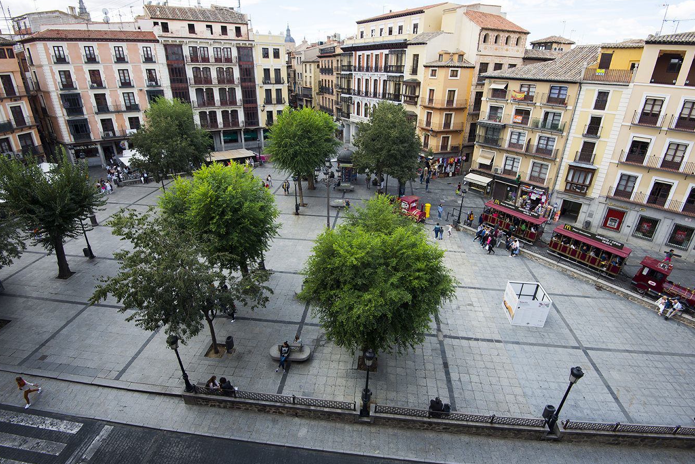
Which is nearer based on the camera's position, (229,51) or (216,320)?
(216,320)

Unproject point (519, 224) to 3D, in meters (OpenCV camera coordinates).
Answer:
(13.83, -0.59, 26.75)

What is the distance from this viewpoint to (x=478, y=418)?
12238 millimetres

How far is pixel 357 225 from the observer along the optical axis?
50.5ft

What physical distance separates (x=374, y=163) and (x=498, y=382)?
22.9 meters

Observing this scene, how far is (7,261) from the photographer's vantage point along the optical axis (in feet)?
54.5

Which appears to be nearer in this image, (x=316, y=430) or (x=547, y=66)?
(x=316, y=430)

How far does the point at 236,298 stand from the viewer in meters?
14.2

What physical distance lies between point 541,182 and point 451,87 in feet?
49.4

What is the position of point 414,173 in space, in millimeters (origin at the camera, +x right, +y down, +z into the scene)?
(6472, -5684, 32428)

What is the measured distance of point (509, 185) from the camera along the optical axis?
1371 inches

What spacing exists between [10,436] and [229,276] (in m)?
9.15

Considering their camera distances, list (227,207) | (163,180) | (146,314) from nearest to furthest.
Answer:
(146,314), (227,207), (163,180)

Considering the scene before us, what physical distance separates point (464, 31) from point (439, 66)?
6.43 metres

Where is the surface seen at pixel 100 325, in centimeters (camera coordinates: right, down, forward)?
(-1239, 471, 1712)

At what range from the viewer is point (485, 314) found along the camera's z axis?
60.4 ft

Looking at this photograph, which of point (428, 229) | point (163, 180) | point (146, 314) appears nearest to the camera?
point (146, 314)

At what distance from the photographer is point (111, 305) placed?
60.7ft

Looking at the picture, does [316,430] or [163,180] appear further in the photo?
[163,180]

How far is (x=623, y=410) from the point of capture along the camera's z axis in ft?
43.9

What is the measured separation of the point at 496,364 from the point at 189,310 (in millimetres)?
13298

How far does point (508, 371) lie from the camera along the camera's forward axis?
14.9 meters

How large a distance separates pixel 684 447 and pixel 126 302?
21.1 m
